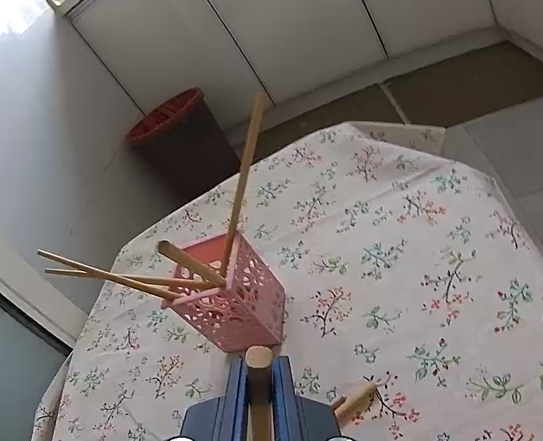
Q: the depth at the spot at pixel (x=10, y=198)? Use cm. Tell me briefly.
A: The spot at pixel (x=10, y=198) sits about 69.1 cm away.
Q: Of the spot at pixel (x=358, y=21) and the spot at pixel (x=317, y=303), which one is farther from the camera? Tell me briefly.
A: Farther: the spot at pixel (x=358, y=21)
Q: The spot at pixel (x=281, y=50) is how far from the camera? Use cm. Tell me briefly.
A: I'd estimate 117.1 cm.
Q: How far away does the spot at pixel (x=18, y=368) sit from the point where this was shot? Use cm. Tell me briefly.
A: Approximately 47.5 cm.
